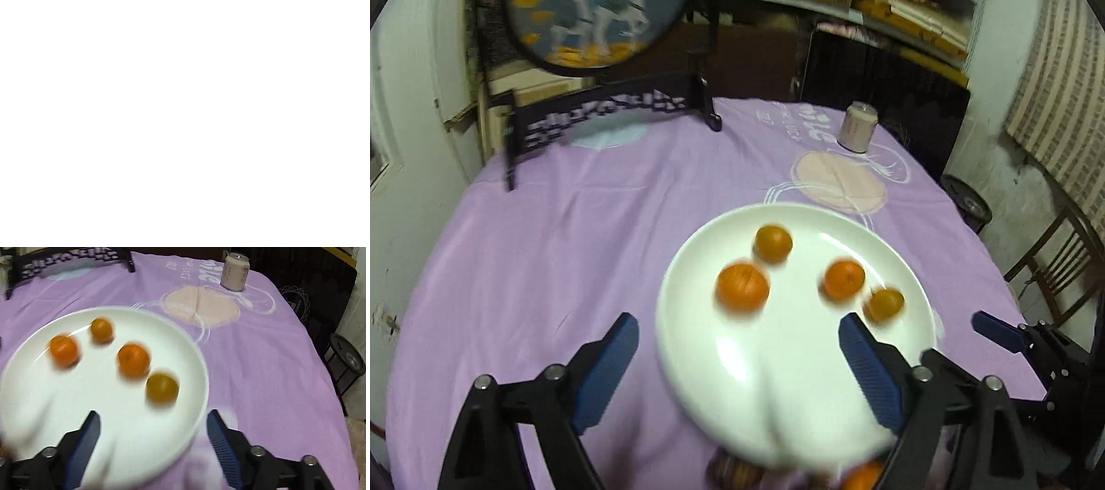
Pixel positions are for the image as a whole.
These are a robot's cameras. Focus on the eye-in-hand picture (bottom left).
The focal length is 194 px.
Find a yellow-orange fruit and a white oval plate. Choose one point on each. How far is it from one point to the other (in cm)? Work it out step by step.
Yellow-orange fruit: at (162, 390), depth ≈ 19.5 cm
White oval plate: at (57, 416), depth ≈ 19.7 cm
Offset across the image ≈ 12.5 cm
Depth offset = 19.7 - 19.5 = 0.2 cm
Distance = sqrt(offset across the image^2 + depth offset^2) = sqrt(12.5^2 + 0.2^2) = 12.5 cm
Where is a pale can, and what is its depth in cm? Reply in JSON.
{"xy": [236, 270], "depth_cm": 39.5}
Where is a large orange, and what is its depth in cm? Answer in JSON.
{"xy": [63, 349], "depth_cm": 22.7}
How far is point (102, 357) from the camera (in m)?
0.260
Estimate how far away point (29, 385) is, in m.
0.218
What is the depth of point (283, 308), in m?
0.384
